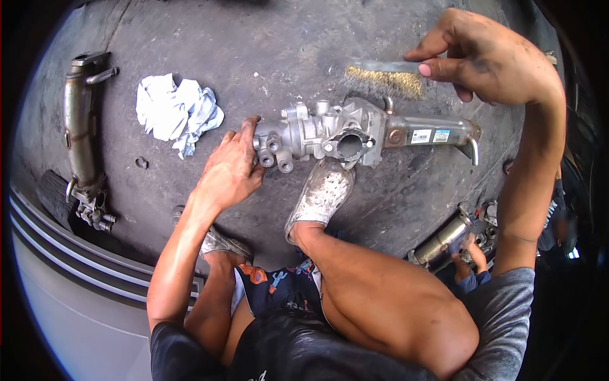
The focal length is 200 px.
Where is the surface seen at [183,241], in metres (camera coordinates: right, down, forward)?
(-0.169, 0.063, 0.220)

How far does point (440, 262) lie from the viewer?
3.339 ft

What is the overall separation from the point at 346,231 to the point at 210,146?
495 millimetres

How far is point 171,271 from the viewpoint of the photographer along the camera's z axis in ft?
0.688

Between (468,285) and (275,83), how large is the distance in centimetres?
116.0

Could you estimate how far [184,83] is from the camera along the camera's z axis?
244mm

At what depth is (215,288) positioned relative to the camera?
371 millimetres

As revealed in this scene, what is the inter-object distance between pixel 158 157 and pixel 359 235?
26.47 inches

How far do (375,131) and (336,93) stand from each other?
0.122 metres

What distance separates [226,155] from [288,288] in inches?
11.85

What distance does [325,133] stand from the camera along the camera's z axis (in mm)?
290

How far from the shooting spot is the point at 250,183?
0.275 metres

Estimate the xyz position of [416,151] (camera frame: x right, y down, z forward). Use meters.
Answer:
(0.292, -0.117, 0.458)

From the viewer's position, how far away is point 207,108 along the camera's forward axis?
278 millimetres

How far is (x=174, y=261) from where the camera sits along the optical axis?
21.4 cm

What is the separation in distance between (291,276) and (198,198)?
293 mm

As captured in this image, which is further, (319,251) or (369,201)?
(369,201)

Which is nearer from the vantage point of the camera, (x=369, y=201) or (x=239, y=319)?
(x=239, y=319)

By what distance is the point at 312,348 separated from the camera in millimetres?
170

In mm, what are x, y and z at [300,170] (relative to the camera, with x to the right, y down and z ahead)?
(-16, -57, 440)

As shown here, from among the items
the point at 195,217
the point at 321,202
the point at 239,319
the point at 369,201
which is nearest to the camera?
the point at 195,217

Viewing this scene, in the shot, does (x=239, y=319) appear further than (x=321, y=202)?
No

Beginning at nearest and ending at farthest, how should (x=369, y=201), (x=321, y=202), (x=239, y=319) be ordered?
(x=239, y=319) → (x=321, y=202) → (x=369, y=201)
